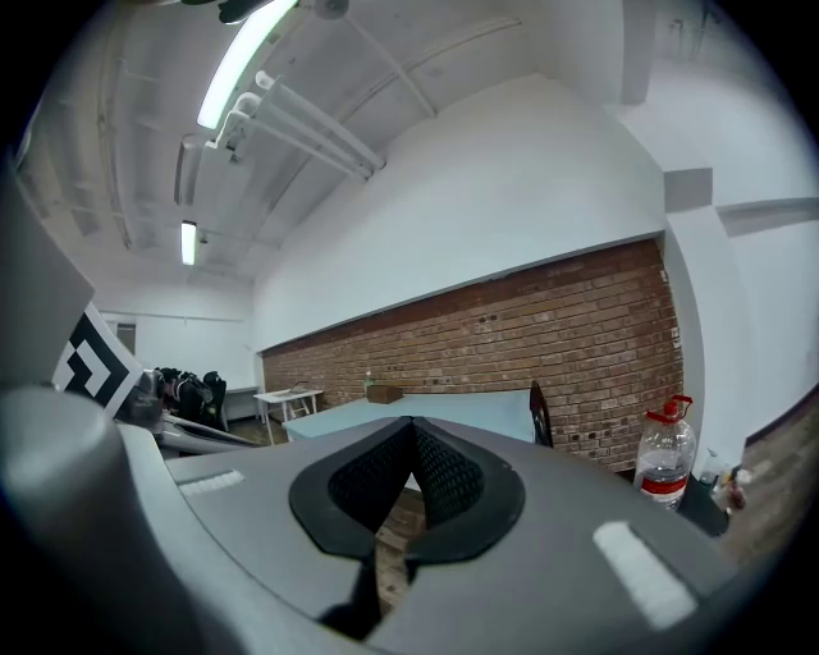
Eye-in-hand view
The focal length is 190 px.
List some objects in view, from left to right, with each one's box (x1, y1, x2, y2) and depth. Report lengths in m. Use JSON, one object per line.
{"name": "white table", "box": [255, 390, 322, 445], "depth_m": 1.743}
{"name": "white table", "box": [284, 390, 534, 443], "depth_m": 0.716}
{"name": "brown cardboard box", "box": [366, 385, 403, 404], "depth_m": 1.209}
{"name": "black chair", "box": [530, 380, 553, 448], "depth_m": 0.525}

